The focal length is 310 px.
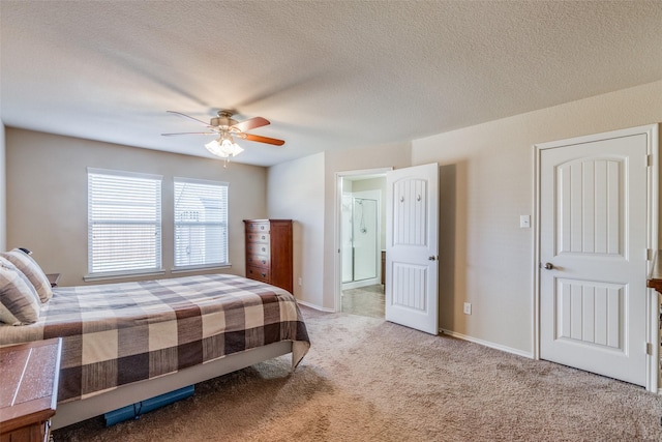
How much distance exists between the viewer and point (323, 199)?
4.44 metres

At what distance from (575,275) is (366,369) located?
1.97 metres

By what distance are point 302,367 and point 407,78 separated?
2.49 meters

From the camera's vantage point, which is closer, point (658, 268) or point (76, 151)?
point (658, 268)

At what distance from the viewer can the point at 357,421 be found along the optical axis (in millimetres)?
1944

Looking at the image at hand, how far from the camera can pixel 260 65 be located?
204 centimetres

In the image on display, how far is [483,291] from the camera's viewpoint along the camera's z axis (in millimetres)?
3203

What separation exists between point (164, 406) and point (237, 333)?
0.66 m

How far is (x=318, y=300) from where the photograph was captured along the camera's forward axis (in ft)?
14.8

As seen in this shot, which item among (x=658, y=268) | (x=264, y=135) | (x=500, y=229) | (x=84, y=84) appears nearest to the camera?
(x=658, y=268)

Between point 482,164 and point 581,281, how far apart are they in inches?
54.0

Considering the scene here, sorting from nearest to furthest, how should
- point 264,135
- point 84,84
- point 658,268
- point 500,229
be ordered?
point 658,268 < point 84,84 < point 500,229 < point 264,135

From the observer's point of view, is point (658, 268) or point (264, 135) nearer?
point (658, 268)

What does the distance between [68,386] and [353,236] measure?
4.95m

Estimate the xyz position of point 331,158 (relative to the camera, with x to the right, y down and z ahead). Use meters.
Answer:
(0.01, -0.89, 4.38)

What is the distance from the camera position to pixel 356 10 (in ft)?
5.04

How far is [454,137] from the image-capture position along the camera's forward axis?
11.2 ft

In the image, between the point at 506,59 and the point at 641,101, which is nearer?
the point at 506,59

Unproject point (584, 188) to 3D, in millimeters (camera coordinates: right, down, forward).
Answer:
(2148, -271, 2586)

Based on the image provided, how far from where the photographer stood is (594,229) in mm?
2539

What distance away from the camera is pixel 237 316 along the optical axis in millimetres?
2252

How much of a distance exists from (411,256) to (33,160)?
4477 millimetres

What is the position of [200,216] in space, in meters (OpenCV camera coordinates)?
(-2.06, -0.07, 4.82)
